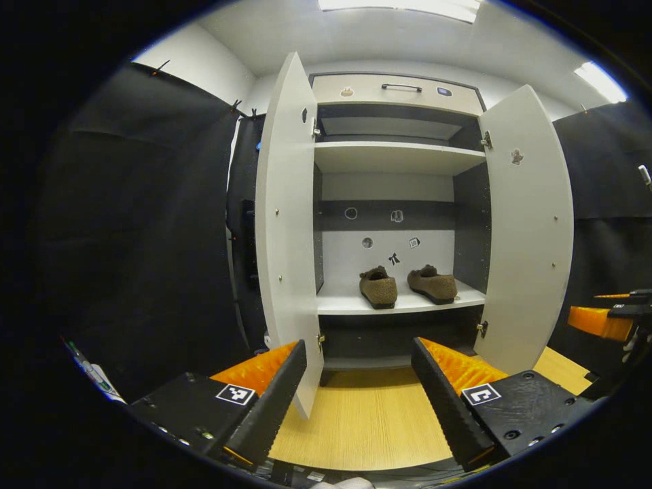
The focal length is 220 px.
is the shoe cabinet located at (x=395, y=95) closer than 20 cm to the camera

no

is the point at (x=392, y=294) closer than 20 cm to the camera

no

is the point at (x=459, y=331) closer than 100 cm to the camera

yes

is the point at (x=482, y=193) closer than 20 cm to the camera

no

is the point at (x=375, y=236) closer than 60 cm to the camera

no

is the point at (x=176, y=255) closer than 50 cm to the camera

no

